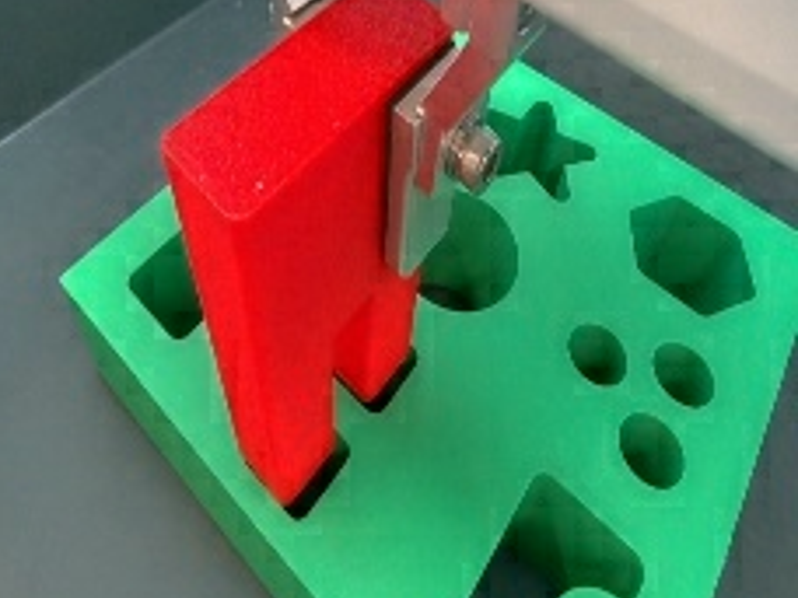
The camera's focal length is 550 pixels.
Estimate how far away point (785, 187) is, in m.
0.30
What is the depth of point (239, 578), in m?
0.21
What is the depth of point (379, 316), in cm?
16.5
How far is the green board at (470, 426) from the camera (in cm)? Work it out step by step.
True size ~ 24.8 cm
Edge pixels: (266, 586), (752, 207)
Size in pixels = sqrt((752 - 266)**2 + (586 - 207)**2) = 616 px
Depth = focal length * true size / size in pixels = 550 * 24.8 / 616 = 22.1 cm
